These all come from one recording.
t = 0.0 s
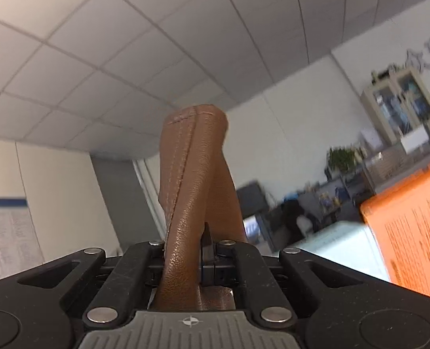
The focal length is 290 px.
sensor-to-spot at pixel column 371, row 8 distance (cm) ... 296
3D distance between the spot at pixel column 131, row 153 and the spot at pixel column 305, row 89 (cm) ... 273
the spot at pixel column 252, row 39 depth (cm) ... 280
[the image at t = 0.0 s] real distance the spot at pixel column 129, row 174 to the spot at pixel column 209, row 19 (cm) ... 272
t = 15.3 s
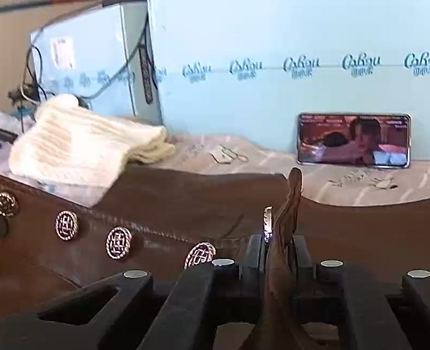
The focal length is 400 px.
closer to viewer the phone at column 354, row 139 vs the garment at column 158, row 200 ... garment
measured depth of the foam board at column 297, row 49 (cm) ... 54
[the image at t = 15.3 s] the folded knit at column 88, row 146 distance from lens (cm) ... 61
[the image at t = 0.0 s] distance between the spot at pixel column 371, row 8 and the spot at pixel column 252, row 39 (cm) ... 180
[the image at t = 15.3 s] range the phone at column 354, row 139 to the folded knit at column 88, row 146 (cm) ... 40
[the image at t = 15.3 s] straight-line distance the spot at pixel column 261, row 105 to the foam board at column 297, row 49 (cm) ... 10
